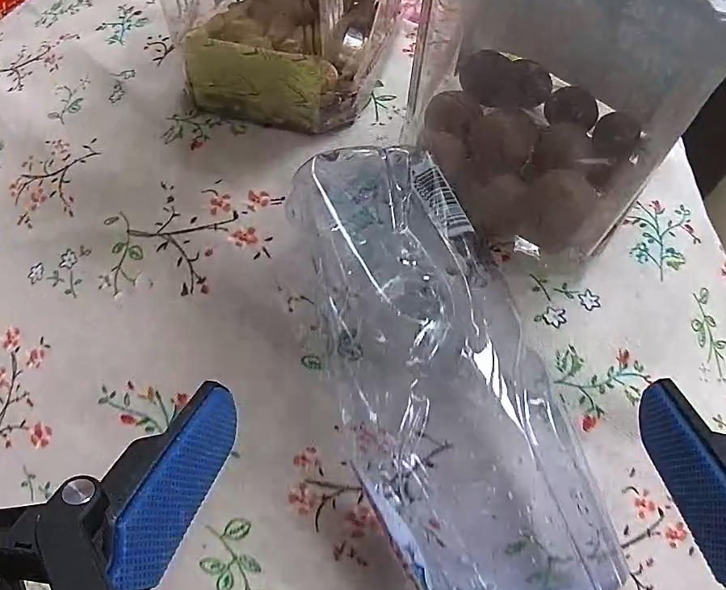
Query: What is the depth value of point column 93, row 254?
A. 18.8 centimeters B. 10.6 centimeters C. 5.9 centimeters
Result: A
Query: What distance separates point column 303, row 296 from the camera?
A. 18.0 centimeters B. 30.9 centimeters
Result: A
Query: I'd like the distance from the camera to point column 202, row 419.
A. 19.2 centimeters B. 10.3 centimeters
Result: B
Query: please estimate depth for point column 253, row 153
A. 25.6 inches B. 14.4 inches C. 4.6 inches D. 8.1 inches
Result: D
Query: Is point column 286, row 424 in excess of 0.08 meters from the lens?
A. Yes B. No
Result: A
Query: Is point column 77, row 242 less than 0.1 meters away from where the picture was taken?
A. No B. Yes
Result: A
